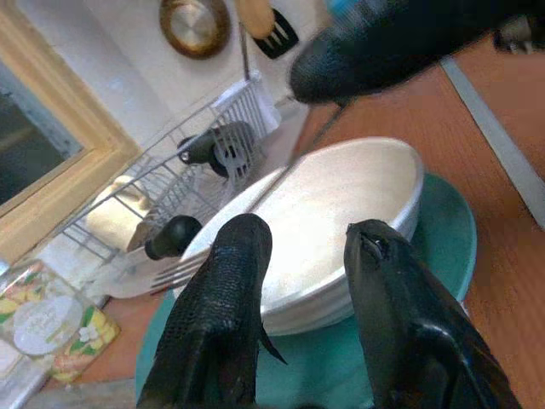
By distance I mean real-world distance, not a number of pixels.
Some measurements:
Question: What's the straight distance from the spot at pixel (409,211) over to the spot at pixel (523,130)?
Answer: 17.9 cm

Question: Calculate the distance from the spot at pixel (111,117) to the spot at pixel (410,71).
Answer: 69.6 cm

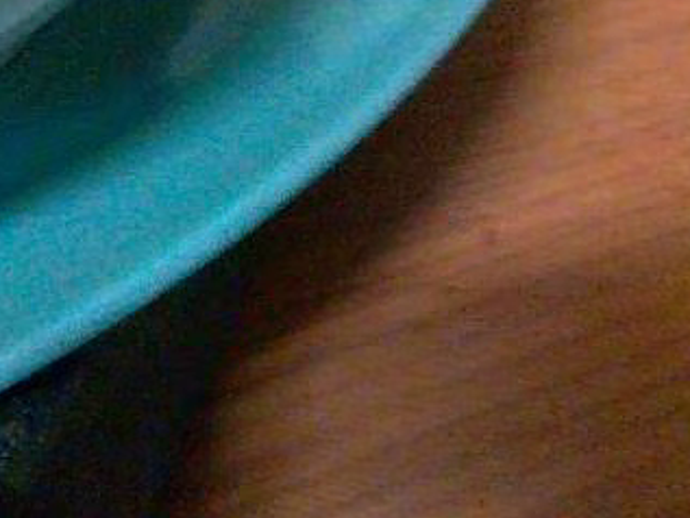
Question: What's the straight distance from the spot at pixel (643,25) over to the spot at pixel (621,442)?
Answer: 6.3 cm

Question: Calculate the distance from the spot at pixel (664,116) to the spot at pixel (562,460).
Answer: 5.0 cm

